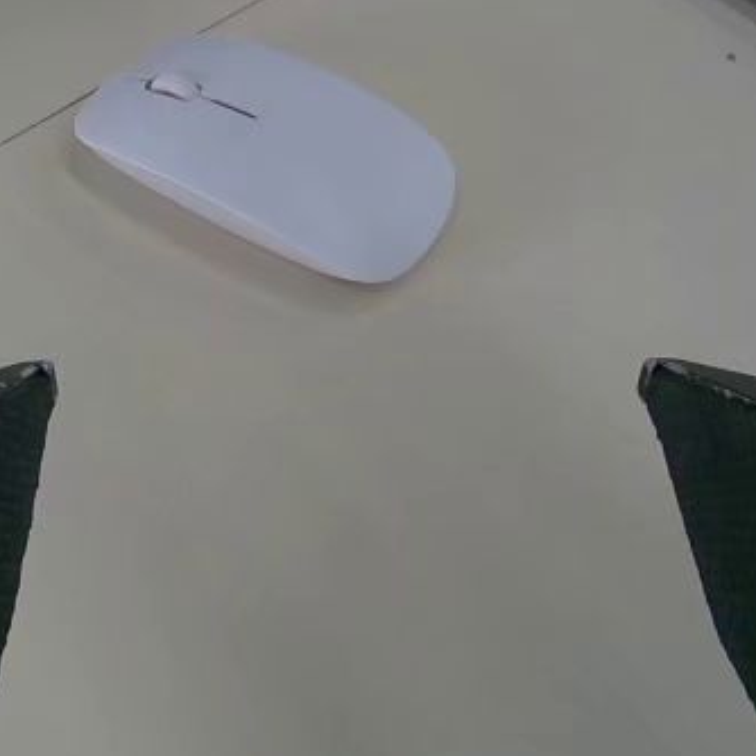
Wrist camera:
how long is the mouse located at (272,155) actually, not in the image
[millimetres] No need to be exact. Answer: It's 113mm long.
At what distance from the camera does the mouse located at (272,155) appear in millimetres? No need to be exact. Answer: It's about 265mm away.
